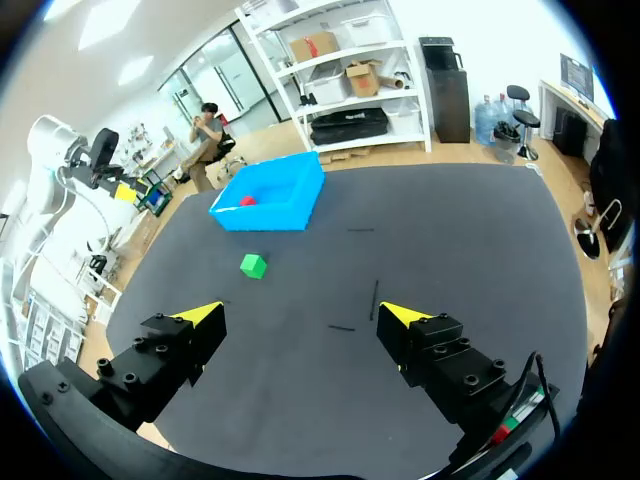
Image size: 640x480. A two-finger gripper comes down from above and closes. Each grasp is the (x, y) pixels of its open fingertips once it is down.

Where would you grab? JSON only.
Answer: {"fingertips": [[254, 285], [257, 253]]}

